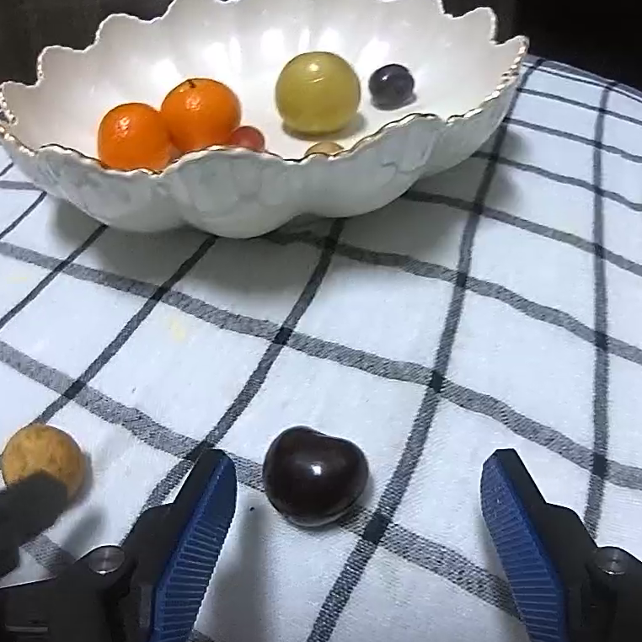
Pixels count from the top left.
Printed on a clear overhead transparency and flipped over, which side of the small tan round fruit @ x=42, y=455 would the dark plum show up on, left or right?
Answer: left
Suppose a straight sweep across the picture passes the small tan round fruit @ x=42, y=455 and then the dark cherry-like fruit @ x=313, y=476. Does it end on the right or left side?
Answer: right
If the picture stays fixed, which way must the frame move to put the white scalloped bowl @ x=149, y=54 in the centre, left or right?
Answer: left
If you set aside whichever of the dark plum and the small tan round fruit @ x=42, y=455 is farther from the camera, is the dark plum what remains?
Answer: no
